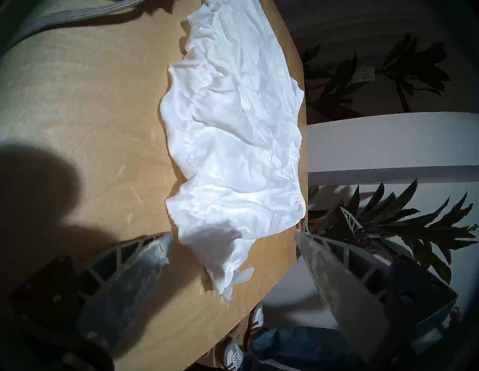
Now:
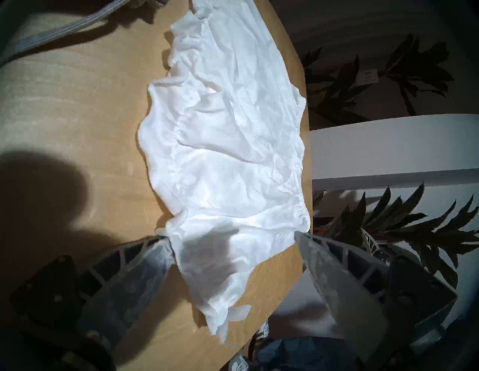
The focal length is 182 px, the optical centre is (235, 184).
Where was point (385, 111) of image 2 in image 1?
[381, 109]
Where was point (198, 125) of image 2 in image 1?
[210, 103]
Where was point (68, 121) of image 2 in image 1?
[103, 88]
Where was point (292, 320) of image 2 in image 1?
[287, 312]
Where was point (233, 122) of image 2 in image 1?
[240, 104]
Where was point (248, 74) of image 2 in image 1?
[252, 64]
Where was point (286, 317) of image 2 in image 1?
[280, 309]
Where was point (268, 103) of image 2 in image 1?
[269, 92]
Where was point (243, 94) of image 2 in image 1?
[247, 82]
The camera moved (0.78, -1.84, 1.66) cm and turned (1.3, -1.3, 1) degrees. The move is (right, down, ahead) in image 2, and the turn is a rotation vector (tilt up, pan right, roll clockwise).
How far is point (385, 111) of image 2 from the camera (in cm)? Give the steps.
In image 1: (381, 109)
Lens distortion: too large to triangulate
Depth by eye ≈ 88.6 cm
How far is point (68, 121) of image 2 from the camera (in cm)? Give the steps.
In image 1: (103, 88)
Lens distortion: too large to triangulate
Depth by eye ≈ 6.9 cm
